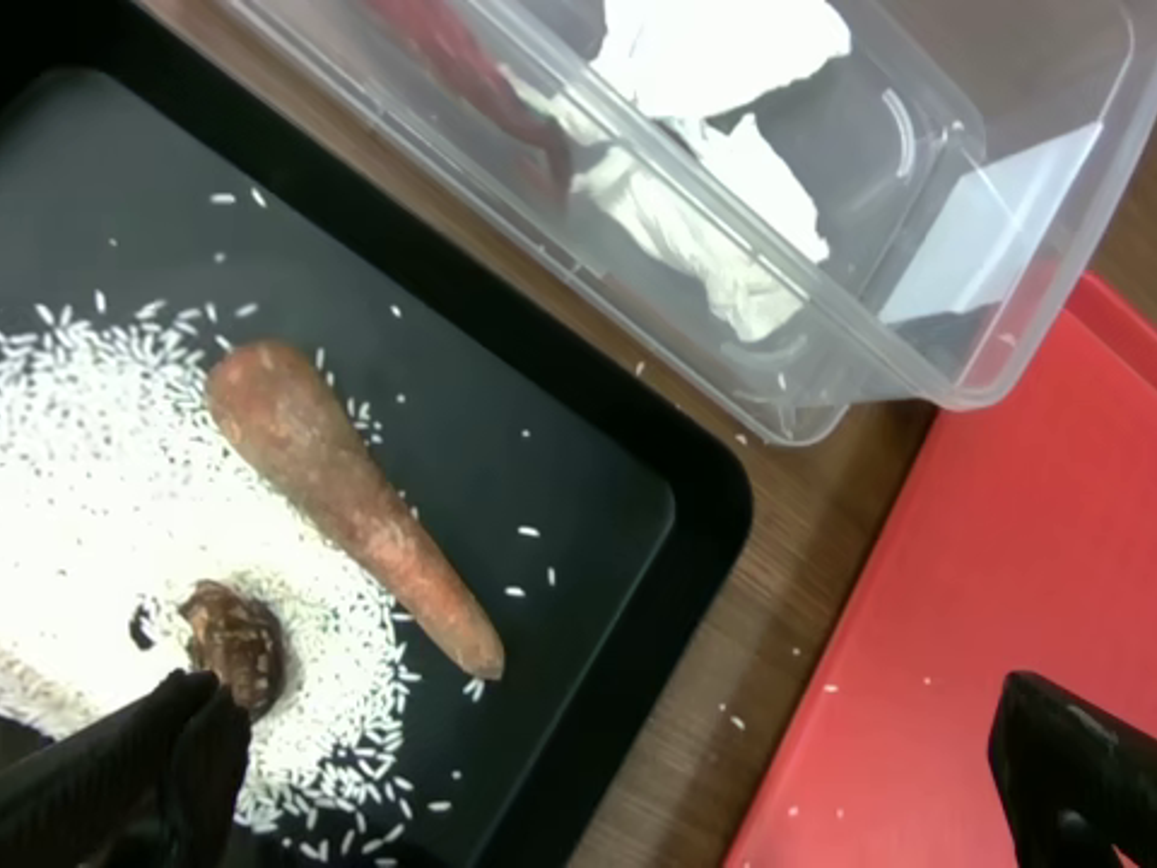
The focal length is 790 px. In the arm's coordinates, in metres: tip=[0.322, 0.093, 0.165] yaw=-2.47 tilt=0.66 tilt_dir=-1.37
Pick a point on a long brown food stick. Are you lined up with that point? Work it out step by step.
Long brown food stick: pixel (275, 411)
Where the gripper would land if lowered straight down: (446, 602)
Gap right in the image ≈ -0.051 m
Gap up in the image ≈ 0.055 m
Image right, in the arm's axes = (cos(yaw), sin(yaw)) = (cos(-2.47), sin(-2.47)) = (-0.783, -0.622)
Image up, in the arm's axes = (-sin(yaw), cos(yaw)) = (0.622, -0.783)
Move = gap right × image right + gap up × image up = -0.051 × (-0.783, -0.622) + 0.055 × (0.622, -0.783) = (0.074, -0.011) m
Goal = tip + move = (0.322, 0.093) + (0.074, -0.011) = (0.396, 0.082) m
Distance to move = √(0.074² + (-0.011)²) = 0.075 m
Lined up (within 0.02 m)? 0.075 ≥ 0.02, so no
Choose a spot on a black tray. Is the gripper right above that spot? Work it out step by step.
Black tray: pixel (51, 136)
Where the gripper would land if lowered straight down: (446, 602)
Gap right in the image ≈ -0.120 m
Gap up in the image ≈ 0.138 m
Image right, in the arm's axes = (cos(yaw), sin(yaw)) = (cos(-2.47), sin(-2.47)) = (-0.783, -0.622)
Image up, in the arm's axes = (-sin(yaw), cos(yaw)) = (0.622, -0.783)
Move = gap right × image right + gap up × image up = -0.120 × (-0.783, -0.622) + 0.138 × (0.622, -0.783) = (0.180, -0.033) m
Goal = tip + move = (0.322, 0.093) + (0.180, -0.033) = (0.502, 0.060) m
Distance to move = √(0.180² + (-0.033)²) = 0.183 m
Lined up (within 0.02 m)? 0.183 ≥ 0.02, so no
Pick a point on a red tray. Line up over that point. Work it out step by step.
Red tray: pixel (1117, 553)
Where the gripper would land if lowered straight down: (446, 602)
Gap right in the image ≈ 0.310 m
Gap up in the image ≈ 0.013 m
Image right, in the arm's axes = (cos(yaw), sin(yaw)) = (cos(-2.47), sin(-2.47)) = (-0.783, -0.622)
Image up, in the arm's axes = (-sin(yaw), cos(yaw)) = (0.622, -0.783)
Move = gap right × image right + gap up × image up = 0.310 × (-0.783, -0.622) + 0.013 × (0.622, -0.783) = (-0.235, -0.203) m
Goal = tip + move = (0.322, 0.093) + (-0.235, -0.203) = (0.087, -0.110) m
Distance to move = √((-0.235)² + (-0.203)²) = 0.311 m
Lined up already (within 0.02 m)? 0.311 ≥ 0.02, so no
